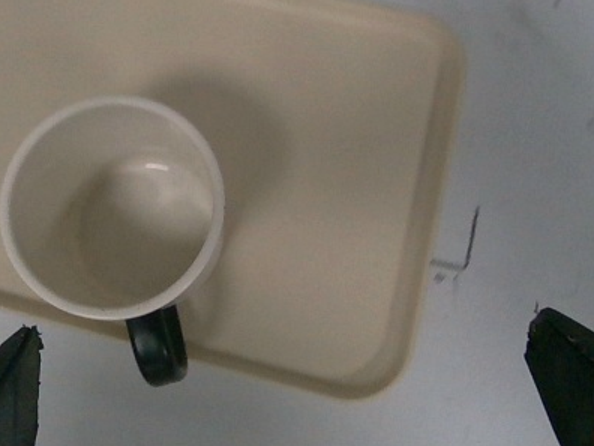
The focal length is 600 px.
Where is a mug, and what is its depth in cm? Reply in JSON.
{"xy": [113, 189], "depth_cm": 33.8}
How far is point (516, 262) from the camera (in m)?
0.323
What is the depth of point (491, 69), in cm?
34.7
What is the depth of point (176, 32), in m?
0.359
